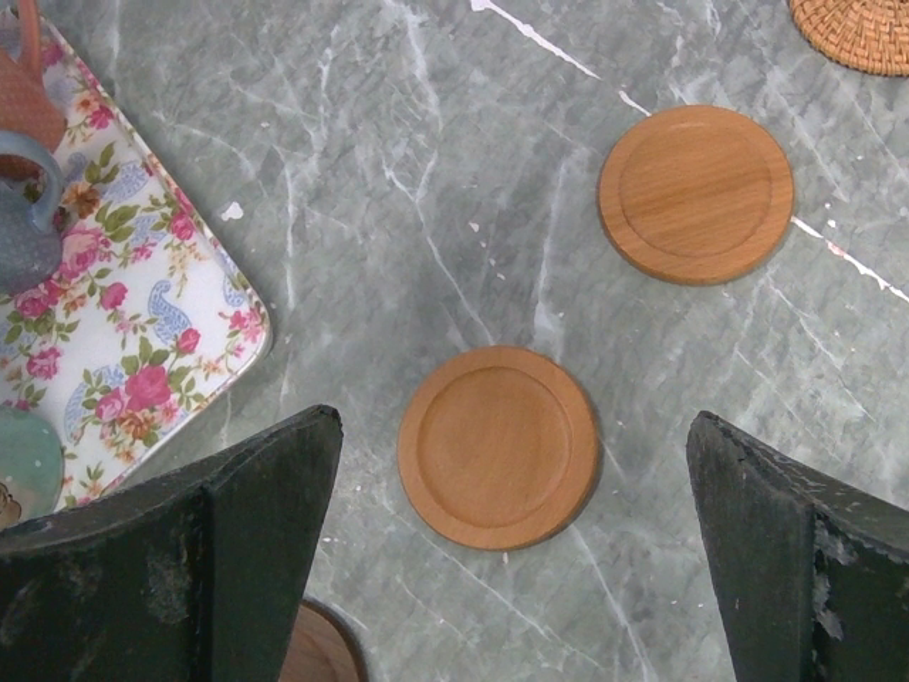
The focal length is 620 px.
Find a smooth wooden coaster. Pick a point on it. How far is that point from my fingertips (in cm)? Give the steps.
Where the fingertips would meet: pixel (510, 417), depth ≈ 14.9 cm
Smooth wooden coaster: pixel (698, 174), depth ≈ 28.8 cm
Ahead = object depth - fingertip depth = 28.8 - 14.9 = 13.9 cm
Right of the fingertips ≈ 8.3 cm
Down from the fingertips ≈ -9.8 cm
Distance = sqrt(ahead^2 + right^2 + down^2) = sqrt(13.9^2 + 8.3^2 + (-9.8)^2) = 18.9 cm
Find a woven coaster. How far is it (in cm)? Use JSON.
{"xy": [885, 36], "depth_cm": 29.2}
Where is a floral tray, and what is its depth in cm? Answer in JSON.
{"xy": [117, 347], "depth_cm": 31.7}
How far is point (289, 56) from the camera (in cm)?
34.9
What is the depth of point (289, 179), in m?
0.330
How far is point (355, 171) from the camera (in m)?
0.324
